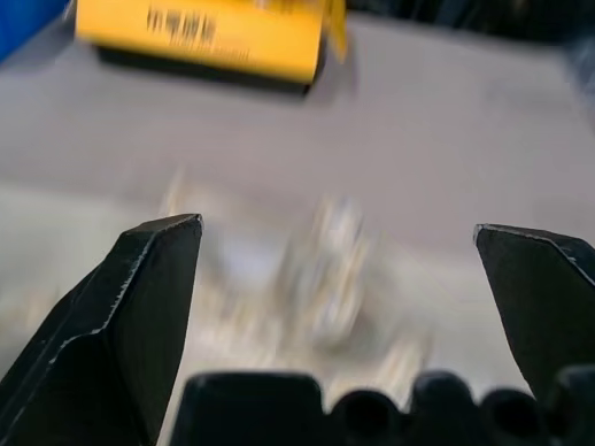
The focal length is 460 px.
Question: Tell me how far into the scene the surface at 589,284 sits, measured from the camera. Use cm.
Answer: Approx. 6.7 centimetres.

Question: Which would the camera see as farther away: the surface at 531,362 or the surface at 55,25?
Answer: The surface at 55,25.

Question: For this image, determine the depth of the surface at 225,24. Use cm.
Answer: Approx. 32.9 centimetres.

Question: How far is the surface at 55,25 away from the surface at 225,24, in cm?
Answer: Approx. 18.6 centimetres.

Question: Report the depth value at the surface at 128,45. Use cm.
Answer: Approx. 33.4 centimetres.

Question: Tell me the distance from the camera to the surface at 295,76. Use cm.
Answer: Approx. 36.0 centimetres.

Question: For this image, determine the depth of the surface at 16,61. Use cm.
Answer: Approx. 36.0 centimetres.

